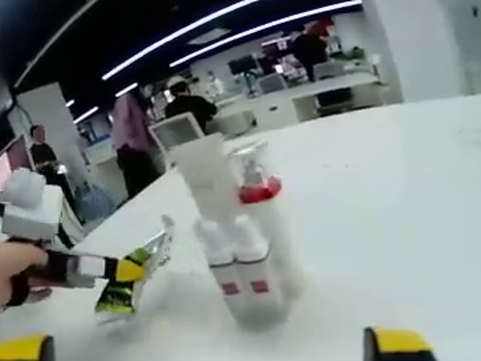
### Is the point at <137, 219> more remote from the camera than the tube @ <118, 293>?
yes

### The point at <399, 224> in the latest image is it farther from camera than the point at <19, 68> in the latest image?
no

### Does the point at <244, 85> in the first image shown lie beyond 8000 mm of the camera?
no

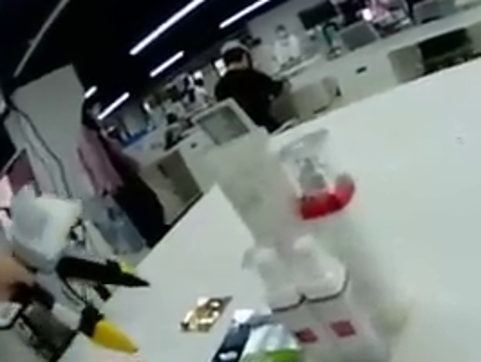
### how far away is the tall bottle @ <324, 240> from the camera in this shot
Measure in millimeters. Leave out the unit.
248

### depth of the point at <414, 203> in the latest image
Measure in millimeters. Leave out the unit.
416

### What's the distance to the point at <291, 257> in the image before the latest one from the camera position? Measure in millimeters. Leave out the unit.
274

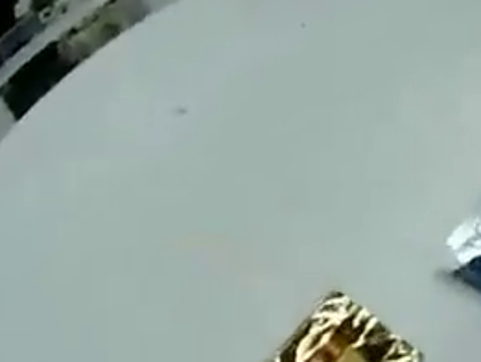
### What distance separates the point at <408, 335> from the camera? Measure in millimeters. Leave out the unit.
168

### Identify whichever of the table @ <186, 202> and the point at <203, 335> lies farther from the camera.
table @ <186, 202>

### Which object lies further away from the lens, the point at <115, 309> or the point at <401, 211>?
point at <115, 309>

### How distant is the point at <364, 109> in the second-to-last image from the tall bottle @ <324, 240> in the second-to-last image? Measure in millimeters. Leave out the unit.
847

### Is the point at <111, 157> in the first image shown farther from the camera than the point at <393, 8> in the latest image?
yes

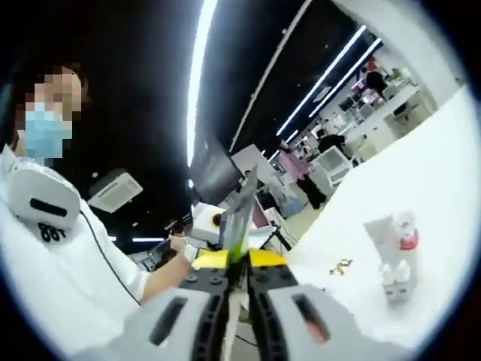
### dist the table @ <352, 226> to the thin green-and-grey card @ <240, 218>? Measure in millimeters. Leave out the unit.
586

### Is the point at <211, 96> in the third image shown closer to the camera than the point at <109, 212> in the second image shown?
yes

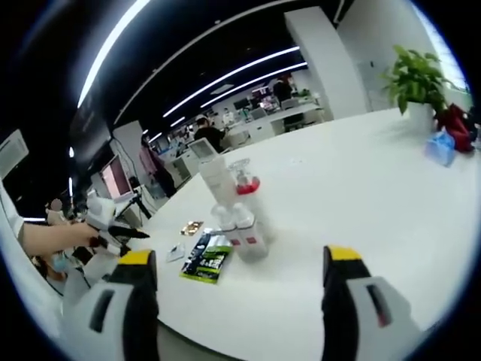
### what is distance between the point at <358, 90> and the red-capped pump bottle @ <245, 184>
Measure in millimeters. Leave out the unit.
2950

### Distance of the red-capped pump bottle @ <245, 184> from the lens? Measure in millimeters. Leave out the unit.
259

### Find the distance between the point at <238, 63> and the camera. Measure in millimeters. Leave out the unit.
3530

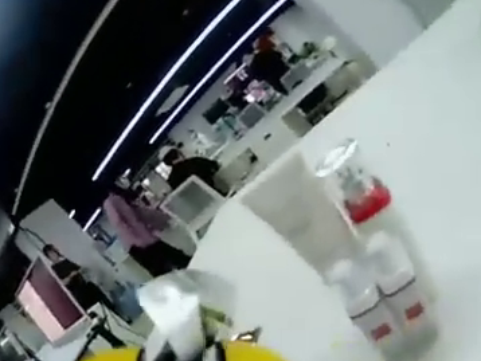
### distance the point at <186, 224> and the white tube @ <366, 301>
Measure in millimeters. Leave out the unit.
2474

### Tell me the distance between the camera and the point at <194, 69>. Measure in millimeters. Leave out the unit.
4974

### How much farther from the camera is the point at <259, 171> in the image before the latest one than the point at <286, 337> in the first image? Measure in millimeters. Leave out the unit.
410

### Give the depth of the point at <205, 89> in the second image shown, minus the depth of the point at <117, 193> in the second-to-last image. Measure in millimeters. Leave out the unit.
4246

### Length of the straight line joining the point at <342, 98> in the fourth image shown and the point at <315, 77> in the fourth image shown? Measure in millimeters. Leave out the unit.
1154

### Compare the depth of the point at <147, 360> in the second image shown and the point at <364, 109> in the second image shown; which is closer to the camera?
point at <147, 360> in the second image shown

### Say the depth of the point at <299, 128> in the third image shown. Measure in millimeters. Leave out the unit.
319

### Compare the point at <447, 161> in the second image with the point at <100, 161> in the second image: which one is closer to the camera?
point at <447, 161> in the second image

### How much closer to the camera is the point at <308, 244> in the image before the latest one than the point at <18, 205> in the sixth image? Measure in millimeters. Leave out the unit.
3252

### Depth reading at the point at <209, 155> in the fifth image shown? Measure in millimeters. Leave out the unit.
2430

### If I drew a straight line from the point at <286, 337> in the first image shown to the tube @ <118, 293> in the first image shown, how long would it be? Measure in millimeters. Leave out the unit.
197

